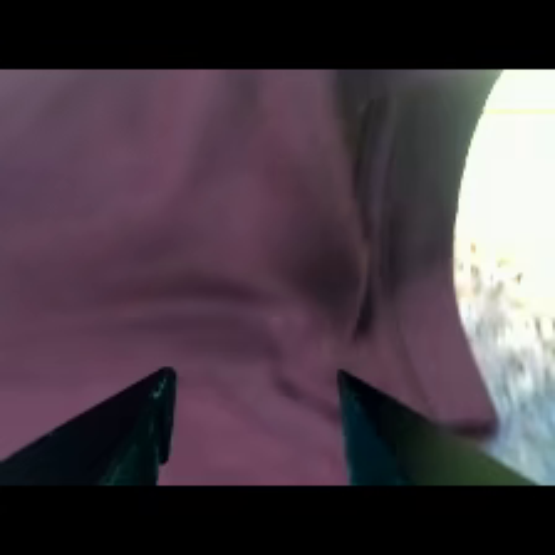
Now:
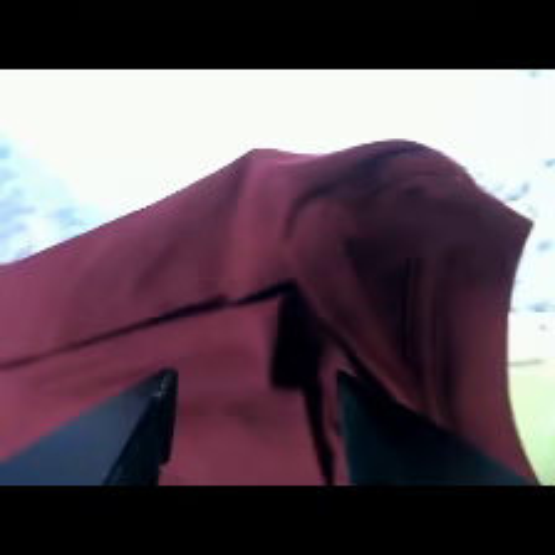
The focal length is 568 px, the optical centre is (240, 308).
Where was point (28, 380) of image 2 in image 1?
out of view
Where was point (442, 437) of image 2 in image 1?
on the gripper
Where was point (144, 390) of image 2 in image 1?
on the gripper
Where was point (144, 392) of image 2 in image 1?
on the gripper
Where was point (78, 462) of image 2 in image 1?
on the gripper
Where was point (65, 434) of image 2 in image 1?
on the gripper
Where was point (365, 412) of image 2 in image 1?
on the gripper
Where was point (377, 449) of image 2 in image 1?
on the gripper
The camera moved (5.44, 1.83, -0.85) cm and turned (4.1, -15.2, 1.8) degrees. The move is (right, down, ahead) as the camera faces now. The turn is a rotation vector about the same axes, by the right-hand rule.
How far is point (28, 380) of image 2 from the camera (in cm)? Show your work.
Same point in image 1: out of view, so can't triangulate
Depth by eye: about 25.8 cm
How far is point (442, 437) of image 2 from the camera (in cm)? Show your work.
Same point in image 1: it moves with the camera, so can't triangulate
Depth by eye: about 12.1 cm
